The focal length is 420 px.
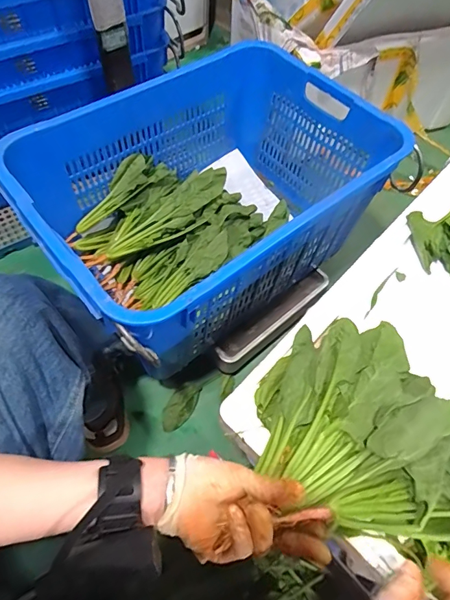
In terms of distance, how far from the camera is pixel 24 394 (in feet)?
1.304

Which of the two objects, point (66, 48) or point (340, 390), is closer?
point (340, 390)

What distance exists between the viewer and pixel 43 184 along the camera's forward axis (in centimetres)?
72.5

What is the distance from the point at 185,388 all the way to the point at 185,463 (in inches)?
18.68

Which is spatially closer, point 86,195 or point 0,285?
point 0,285

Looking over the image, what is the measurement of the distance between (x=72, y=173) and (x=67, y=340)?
421 mm

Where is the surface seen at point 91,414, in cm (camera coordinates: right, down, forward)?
(-20.4, 17.4, 65.0)

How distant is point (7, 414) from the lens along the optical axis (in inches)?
15.15

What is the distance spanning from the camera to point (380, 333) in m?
0.542

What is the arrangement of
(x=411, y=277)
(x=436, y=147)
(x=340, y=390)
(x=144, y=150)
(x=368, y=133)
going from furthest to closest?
1. (x=436, y=147)
2. (x=144, y=150)
3. (x=368, y=133)
4. (x=411, y=277)
5. (x=340, y=390)

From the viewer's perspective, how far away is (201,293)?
1.701 feet

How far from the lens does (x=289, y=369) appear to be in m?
0.489

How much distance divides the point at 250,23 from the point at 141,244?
2.439 feet

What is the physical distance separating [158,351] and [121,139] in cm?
41.3

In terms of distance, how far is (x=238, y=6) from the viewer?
3.661 ft

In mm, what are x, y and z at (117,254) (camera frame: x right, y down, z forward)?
(-199, -85, 770)

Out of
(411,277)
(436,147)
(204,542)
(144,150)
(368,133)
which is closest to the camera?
(204,542)

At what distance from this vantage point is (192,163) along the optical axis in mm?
935

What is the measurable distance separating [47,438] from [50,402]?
0.140ft

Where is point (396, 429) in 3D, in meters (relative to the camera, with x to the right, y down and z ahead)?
(0.162, 0.122, 0.401)

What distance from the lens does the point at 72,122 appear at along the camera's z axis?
678 mm

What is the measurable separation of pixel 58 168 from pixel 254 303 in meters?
0.424
